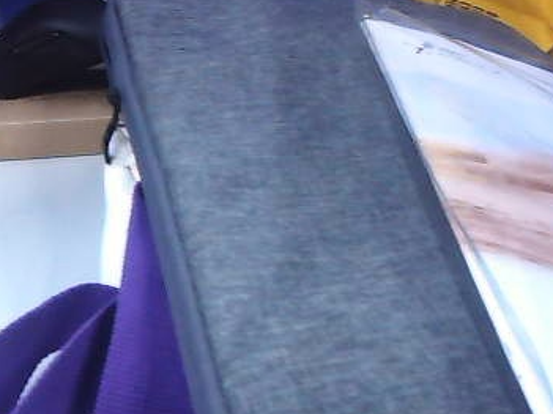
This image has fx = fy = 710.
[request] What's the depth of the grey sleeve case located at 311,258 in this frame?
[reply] 219 millimetres
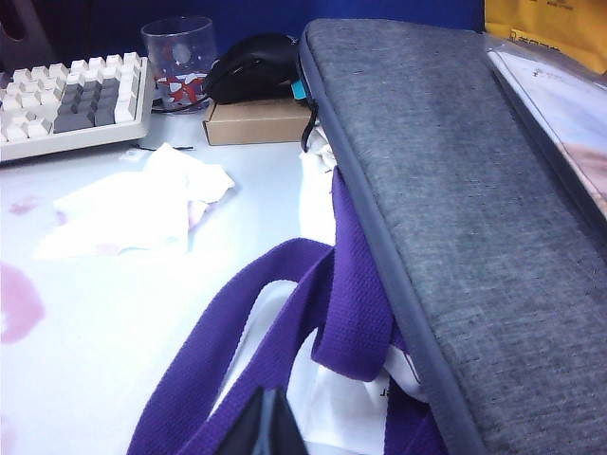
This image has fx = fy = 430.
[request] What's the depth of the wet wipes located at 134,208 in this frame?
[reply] 369 millimetres
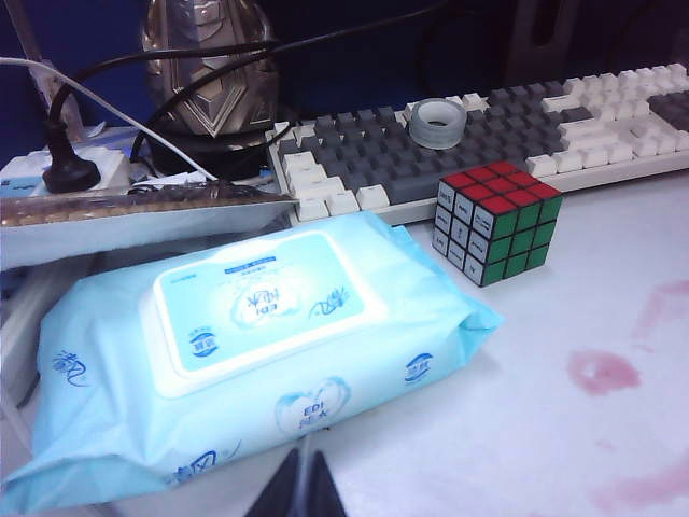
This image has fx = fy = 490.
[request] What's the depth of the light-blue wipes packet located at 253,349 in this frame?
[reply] 217 millimetres
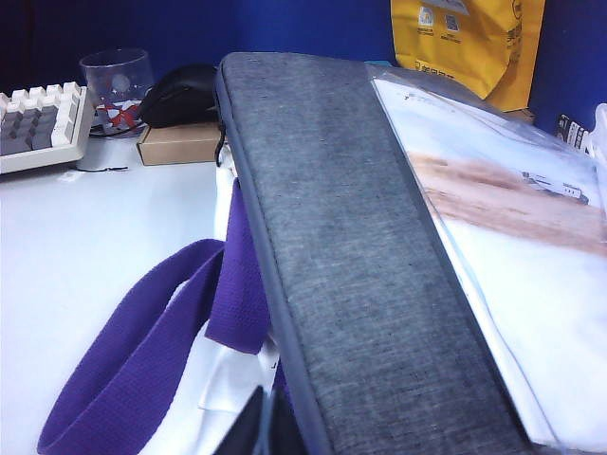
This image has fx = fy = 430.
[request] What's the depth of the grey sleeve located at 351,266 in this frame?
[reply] 195 millimetres
